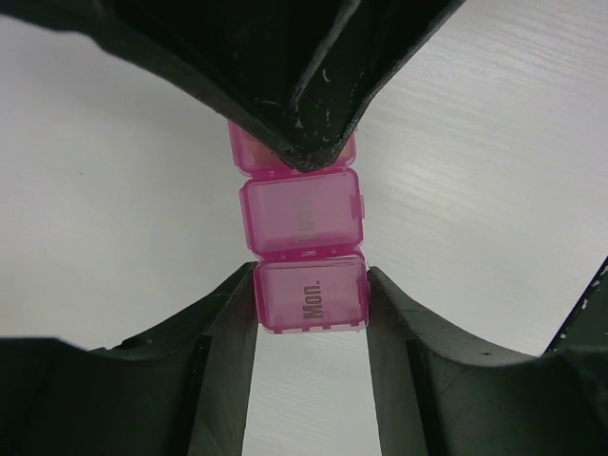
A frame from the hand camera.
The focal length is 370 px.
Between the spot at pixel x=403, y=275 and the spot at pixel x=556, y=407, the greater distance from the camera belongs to the spot at pixel x=403, y=275.
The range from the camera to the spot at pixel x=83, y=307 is 24.5 cm.
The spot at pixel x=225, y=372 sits 9.0 cm from the camera.
